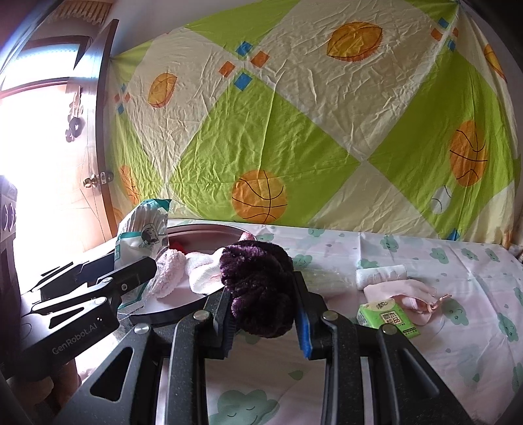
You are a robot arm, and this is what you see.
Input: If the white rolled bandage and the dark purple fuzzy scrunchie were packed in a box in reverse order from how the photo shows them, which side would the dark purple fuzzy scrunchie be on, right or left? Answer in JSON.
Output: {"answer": "right"}
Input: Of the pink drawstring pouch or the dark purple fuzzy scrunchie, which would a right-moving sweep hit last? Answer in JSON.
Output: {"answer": "the pink drawstring pouch"}
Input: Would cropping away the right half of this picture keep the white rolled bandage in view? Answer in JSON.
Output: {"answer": "no"}
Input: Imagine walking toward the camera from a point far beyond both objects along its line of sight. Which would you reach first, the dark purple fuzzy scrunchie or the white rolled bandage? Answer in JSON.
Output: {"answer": "the white rolled bandage"}
